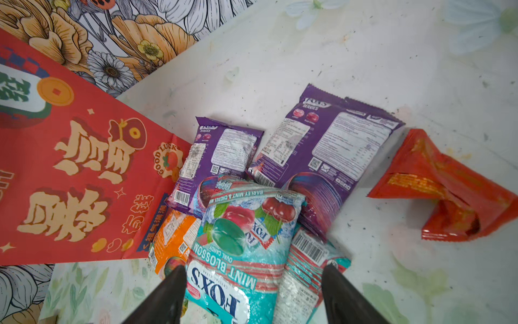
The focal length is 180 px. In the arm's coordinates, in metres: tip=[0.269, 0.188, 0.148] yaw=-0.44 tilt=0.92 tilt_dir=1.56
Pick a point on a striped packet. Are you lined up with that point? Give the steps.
Striped packet: at (308, 253)
Where the gripper would land if lowered straight down: (305, 257)
Offset right in the image ≈ 0.002 m
Offset up in the image ≈ 0.004 m
Image right, in the arm's axes = (cos(yaw), sin(yaw)) = (cos(-0.44), sin(-0.44)) = (0.905, -0.426)
Image up, in the arm's axes = (-sin(yaw), cos(yaw)) = (0.426, 0.905)
Move = offset right × image right + offset up × image up = 0.002 × (0.905, -0.426) + 0.004 × (0.426, 0.905) = (0.004, 0.003) m
New position = tip + move = (0.269, 0.188) + (0.004, 0.003) = (0.273, 0.191) m
Distance to move = √(0.004² + 0.003²) = 0.005 m
Lined up (within 0.02 m)? 0.005 < 0.02, so yes
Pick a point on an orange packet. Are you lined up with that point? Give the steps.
Orange packet: at (174, 239)
Where the gripper would land if lowered straight down: (305, 257)
Offset right in the image ≈ -0.192 m
Offset up in the image ≈ 0.019 m
Image right, in the arm's axes = (cos(yaw), sin(yaw)) = (cos(-0.44), sin(-0.44)) = (0.905, -0.426)
Image up, in the arm's axes = (-sin(yaw), cos(yaw)) = (0.426, 0.905)
Move = offset right × image right + offset up × image up = -0.192 × (0.905, -0.426) + 0.019 × (0.426, 0.905) = (-0.166, 0.099) m
New position = tip + move = (0.269, 0.188) + (-0.166, 0.099) = (0.103, 0.287) m
Distance to move = √((-0.166)² + 0.099²) = 0.193 m
Lined up (within 0.02 m)? 0.193 ≥ 0.02, so no
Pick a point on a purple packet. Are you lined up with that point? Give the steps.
Purple packet: at (221, 159)
Where the gripper would land if lowered straight down: (305, 257)
Offset right in the image ≈ -0.116 m
Offset up in the image ≈ 0.125 m
Image right, in the arm's axes = (cos(yaw), sin(yaw)) = (cos(-0.44), sin(-0.44)) = (0.905, -0.426)
Image up, in the arm's axes = (-sin(yaw), cos(yaw)) = (0.426, 0.905)
Move = offset right × image right + offset up × image up = -0.116 × (0.905, -0.426) + 0.125 × (0.426, 0.905) = (-0.052, 0.163) m
New position = tip + move = (0.269, 0.188) + (-0.052, 0.163) = (0.217, 0.351) m
Distance to move = √((-0.052)² + 0.163²) = 0.171 m
Lined up (within 0.02 m)? 0.171 ≥ 0.02, so no
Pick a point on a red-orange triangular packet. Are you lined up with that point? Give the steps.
Red-orange triangular packet: at (448, 190)
Where the gripper would land if lowered straight down: (305, 257)
Offset right in the image ≈ 0.118 m
Offset up in the image ≈ 0.049 m
Image right, in the arm's axes = (cos(yaw), sin(yaw)) = (cos(-0.44), sin(-0.44)) = (0.905, -0.426)
Image up, in the arm's axes = (-sin(yaw), cos(yaw)) = (0.426, 0.905)
Move = offset right × image right + offset up × image up = 0.118 × (0.905, -0.426) + 0.049 × (0.426, 0.905) = (0.128, -0.006) m
New position = tip + move = (0.269, 0.188) + (0.128, -0.006) = (0.397, 0.182) m
Distance to move = √(0.128² + (-0.006)²) = 0.128 m
Lined up (within 0.02 m)? 0.128 ≥ 0.02, so no
